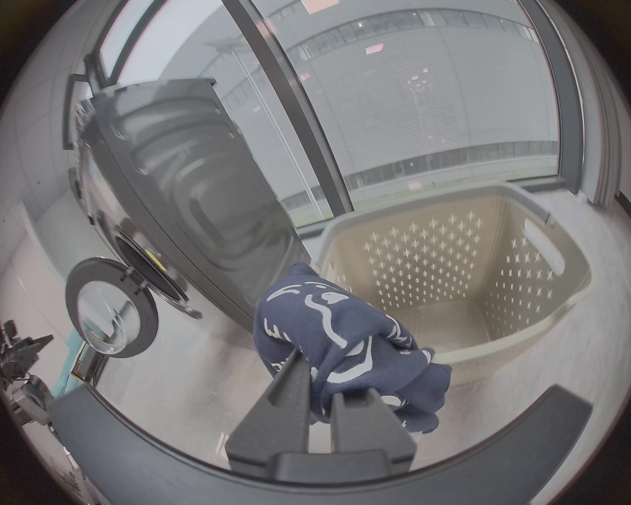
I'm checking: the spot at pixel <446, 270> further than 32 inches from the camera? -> No
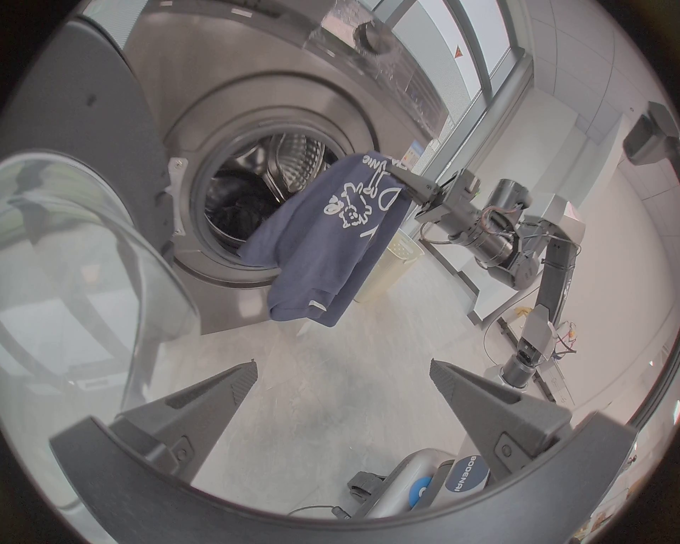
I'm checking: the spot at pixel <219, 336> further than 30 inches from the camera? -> No
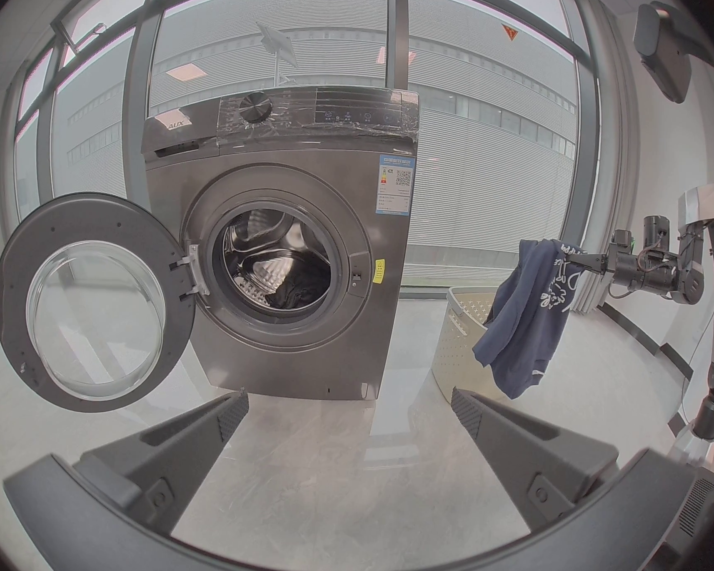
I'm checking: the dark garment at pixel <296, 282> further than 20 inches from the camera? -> Yes
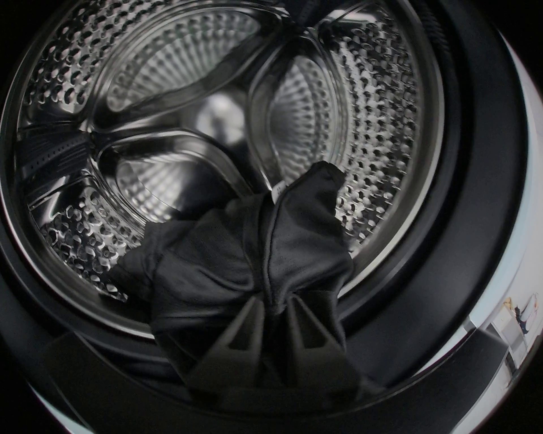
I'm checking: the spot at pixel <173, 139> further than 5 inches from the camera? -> Yes
